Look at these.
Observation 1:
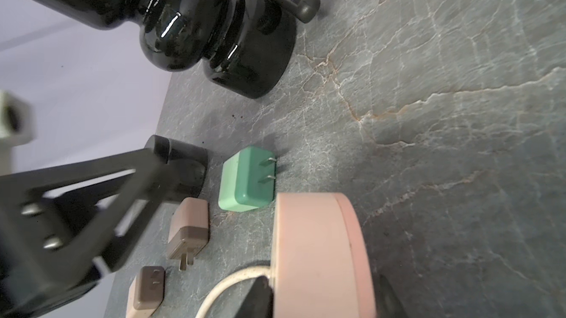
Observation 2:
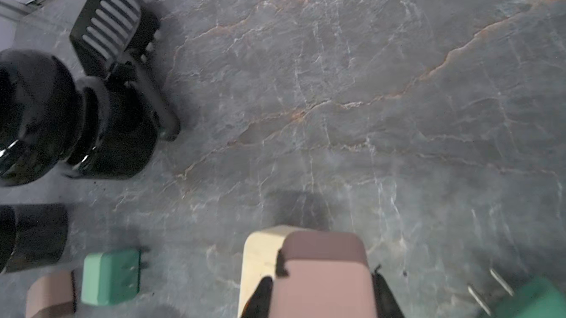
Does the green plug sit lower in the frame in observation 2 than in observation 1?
yes
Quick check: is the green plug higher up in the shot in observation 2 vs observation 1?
no
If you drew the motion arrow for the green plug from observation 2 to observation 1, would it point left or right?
right
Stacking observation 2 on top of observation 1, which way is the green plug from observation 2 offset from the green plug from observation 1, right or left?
left
